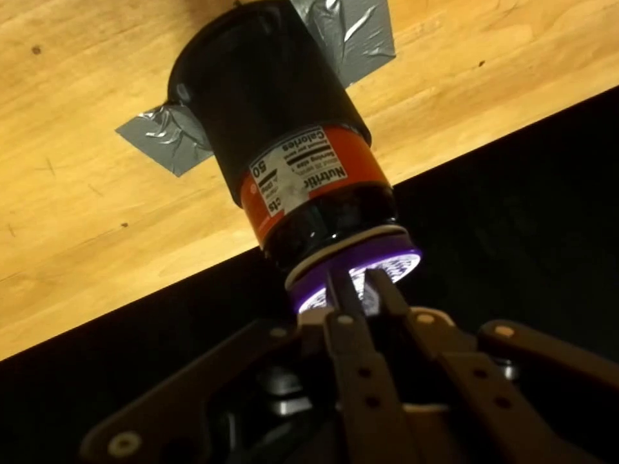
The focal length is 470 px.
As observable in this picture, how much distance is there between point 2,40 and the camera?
0.615 feet

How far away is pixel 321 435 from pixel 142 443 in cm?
3.2

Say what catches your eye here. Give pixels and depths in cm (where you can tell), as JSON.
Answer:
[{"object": "purple-white lid", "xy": [407, 254], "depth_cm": 20.5}, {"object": "black sleeve", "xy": [259, 84], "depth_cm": 22.1}, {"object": "rubber band", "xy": [346, 247]}]

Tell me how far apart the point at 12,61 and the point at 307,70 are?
13.2 cm

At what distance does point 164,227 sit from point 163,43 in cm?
18.6

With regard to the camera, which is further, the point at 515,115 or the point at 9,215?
the point at 515,115

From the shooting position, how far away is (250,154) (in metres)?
0.216

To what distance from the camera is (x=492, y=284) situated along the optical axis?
2.701 feet

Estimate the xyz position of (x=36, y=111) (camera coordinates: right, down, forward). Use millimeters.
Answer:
(-136, -60, 227)

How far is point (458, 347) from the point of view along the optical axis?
0.116m

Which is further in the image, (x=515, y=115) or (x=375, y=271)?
(x=515, y=115)

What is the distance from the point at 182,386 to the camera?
97mm

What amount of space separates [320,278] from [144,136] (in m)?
0.152

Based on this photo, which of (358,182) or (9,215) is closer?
(358,182)

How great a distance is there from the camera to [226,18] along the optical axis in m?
0.226

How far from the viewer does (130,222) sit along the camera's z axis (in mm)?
355

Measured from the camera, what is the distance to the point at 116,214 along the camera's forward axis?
0.338 m

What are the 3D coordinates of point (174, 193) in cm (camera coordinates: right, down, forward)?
(-10.1, -2.9, 34.5)
